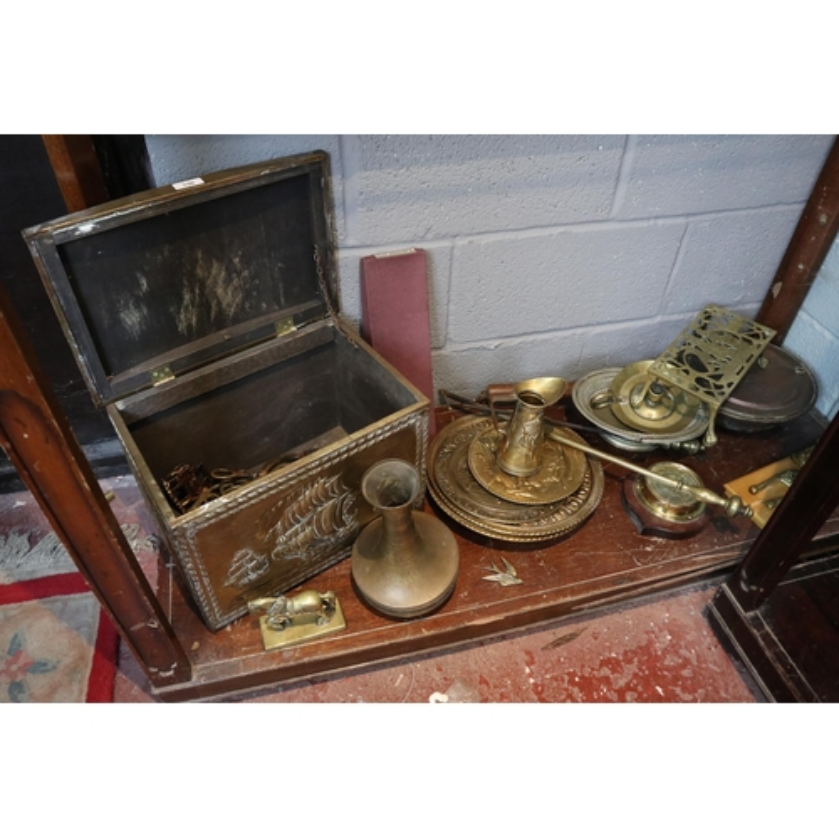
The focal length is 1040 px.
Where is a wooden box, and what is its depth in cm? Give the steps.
Position in the image: (232, 369)
Edge pixels: (161, 188), (312, 574)
Apparent size = sqrt((312 - 161)**2 + (574 - 188)**2) = 414 px
Actual size ~ 62.1 cm
Depth = focal length * actual size / apparent size = 1040 * 62.1 / 414 = 156.0 cm
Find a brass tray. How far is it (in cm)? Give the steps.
Position in the image: (494, 507)
Edge pixels: (428, 465), (581, 522)
Apparent size = sqrt((581 - 428)**2 + (522 - 465)**2) = 163 px
Actual size ~ 26.4 cm
Depth = focal length * actual size / apparent size = 1040 * 26.4 / 163 = 168.4 cm
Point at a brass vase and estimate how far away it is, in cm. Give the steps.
Position in the image: (401, 547)
Edge pixels: (386, 460), (415, 616)
Apparent size = sqrt((415 - 386)**2 + (616 - 460)**2) = 159 px
Actual size ~ 23.6 cm
Depth = focal length * actual size / apparent size = 1040 * 23.6 / 159 = 154.4 cm
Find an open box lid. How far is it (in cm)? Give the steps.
Position in the image: (188, 272)
Edge pixels: (61, 319), (329, 218)
Apparent size = sqrt((329 - 61)**2 + (319 - 218)**2) = 286 px
Actual size ~ 42.4 cm
Depth = focal length * actual size / apparent size = 1040 * 42.4 / 286 = 154.2 cm
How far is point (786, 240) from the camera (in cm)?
188.9
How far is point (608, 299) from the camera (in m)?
1.876
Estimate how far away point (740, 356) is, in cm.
183.7
